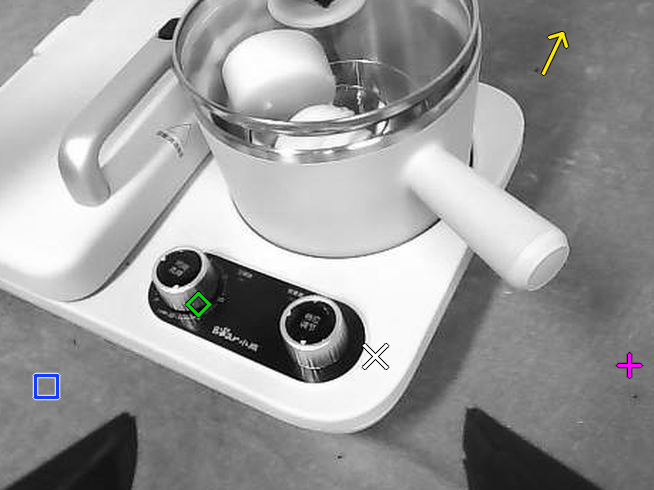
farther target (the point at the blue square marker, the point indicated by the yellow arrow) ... The point indicated by the yellow arrow
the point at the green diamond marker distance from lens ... 35 centimeters
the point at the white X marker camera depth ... 33 centimeters
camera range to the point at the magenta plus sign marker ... 36 centimeters
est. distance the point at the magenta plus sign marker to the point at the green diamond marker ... 24 centimeters
